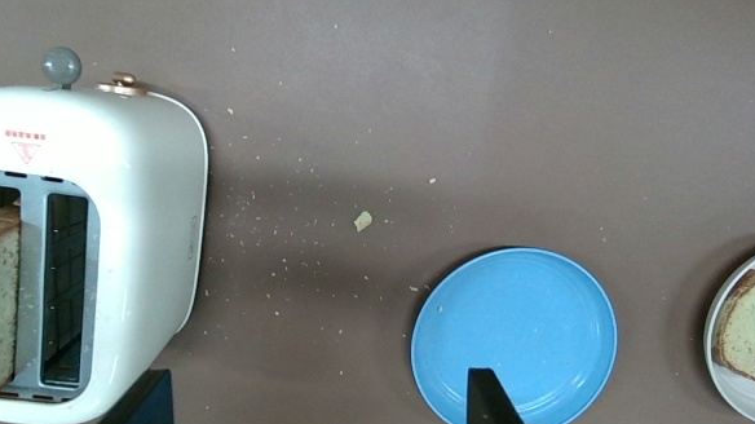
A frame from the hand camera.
how much do we shift the wrist sideways to center the fingers on the toaster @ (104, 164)
In cm, please. Tell me briefly.
Just about 14.1 cm to the left.
To get my fingers lined up with the plate @ (520, 313), which way and how far do I move sideways, in cm? Tell me briefly.
Just about 17.4 cm to the right.
The toaster: how far in front of the fingers, along the direction the hand points, in cm? Answer in a sentence.
It's 14.3 cm.
How far in front of the end effector tip, along its axis, is the plate @ (520, 313), in cm? Tell me briefly.
Something like 32.1 cm.
